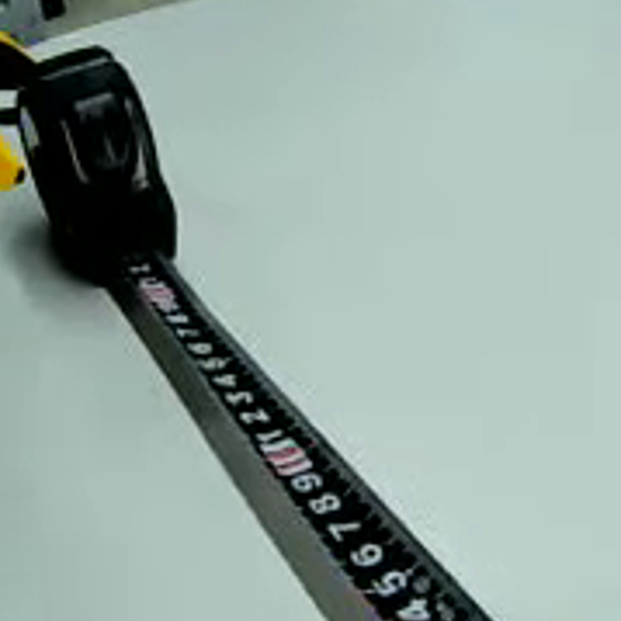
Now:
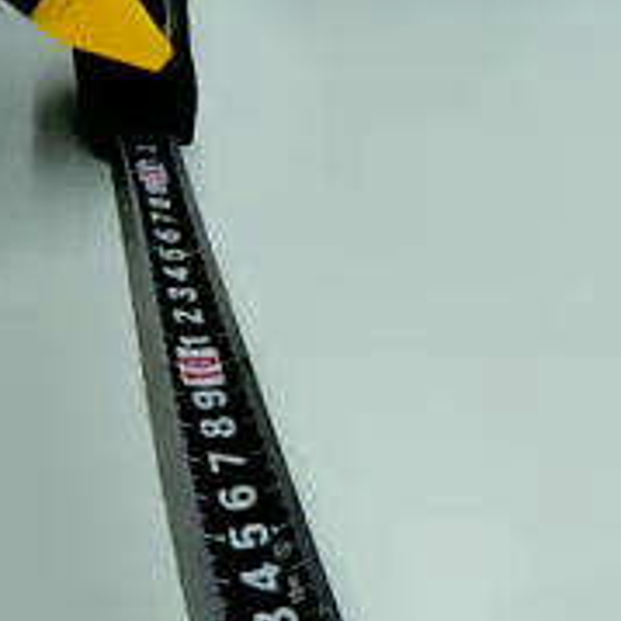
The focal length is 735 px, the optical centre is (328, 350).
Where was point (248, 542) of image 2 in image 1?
[391, 588]
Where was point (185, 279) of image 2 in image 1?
[235, 384]
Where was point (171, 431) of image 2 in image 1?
[289, 517]
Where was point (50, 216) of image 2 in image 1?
[67, 345]
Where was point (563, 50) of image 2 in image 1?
[461, 97]
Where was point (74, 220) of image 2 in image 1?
[94, 345]
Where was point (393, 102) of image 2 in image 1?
[335, 177]
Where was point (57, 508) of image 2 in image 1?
[192, 597]
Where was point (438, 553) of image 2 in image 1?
[522, 546]
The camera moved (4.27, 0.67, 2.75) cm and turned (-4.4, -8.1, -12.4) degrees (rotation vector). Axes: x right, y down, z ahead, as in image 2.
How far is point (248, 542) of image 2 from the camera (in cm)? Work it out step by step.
Match in image 1: (391, 588)
Lens distortion: too large to triangulate
Estimated depth ≈ 13.9 cm
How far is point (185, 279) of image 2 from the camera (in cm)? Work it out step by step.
Match in image 1: (235, 384)
Lens distortion: small
Corrected for the turn = (235, 384) rotated by (4.4, 8.1, 12.4) degrees = (340, 318)
Shift in x = 340 − 185 = 155 px
Pixels from centre = 340 − 328 = 12 px
Depth = (focal length × move right − pixels from centre × move ahead) / shift = (735 × 4.27 − 12 × 2.75) / 155 = (3138.45 − 33) / 155 = 3105.45 / 155 = 20.0 cm
